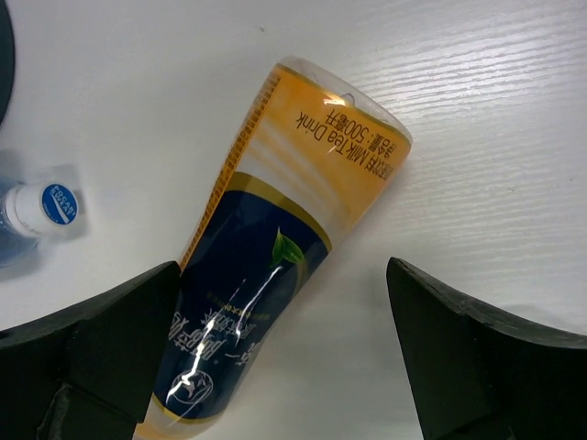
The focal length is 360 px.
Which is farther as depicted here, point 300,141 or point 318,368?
point 318,368

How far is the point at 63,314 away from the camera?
9.1cm

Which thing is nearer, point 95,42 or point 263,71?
point 263,71

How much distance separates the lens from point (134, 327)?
10.9 centimetres

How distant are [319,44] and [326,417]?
0.200 metres

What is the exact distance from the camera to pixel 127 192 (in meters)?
0.222

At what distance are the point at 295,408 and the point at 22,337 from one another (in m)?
0.164

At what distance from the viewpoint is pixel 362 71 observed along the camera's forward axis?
180 mm

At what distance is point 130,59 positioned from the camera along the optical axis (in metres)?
0.213

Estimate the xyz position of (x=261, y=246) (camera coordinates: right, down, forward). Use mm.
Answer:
(-13, 9, 136)

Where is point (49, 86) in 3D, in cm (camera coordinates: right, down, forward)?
(-15.8, -8.8, 23.1)

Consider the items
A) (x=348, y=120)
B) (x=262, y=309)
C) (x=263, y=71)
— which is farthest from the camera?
(x=263, y=71)

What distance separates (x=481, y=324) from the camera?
0.267 feet

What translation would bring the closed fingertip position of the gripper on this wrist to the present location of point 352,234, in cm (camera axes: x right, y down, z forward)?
(3.5, -1.3, 3.9)

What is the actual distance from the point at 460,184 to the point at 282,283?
0.098m

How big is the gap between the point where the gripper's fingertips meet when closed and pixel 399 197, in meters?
0.072

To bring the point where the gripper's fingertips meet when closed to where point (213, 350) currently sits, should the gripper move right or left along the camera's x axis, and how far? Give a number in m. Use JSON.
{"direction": "left", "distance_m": 0.029}

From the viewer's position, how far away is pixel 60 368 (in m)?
0.075

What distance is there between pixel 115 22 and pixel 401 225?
0.668 ft

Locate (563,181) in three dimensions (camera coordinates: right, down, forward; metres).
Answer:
(0.121, -0.019, 0.161)

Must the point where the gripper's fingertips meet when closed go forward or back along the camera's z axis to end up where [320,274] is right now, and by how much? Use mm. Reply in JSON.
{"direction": "forward", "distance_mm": 45}

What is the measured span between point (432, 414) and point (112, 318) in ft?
0.307

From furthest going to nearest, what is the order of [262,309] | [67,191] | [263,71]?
[67,191] → [263,71] → [262,309]

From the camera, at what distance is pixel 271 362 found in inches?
8.11

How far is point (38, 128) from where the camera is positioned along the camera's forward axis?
236mm

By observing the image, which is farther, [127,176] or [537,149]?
[127,176]

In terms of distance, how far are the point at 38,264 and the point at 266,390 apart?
0.585 feet
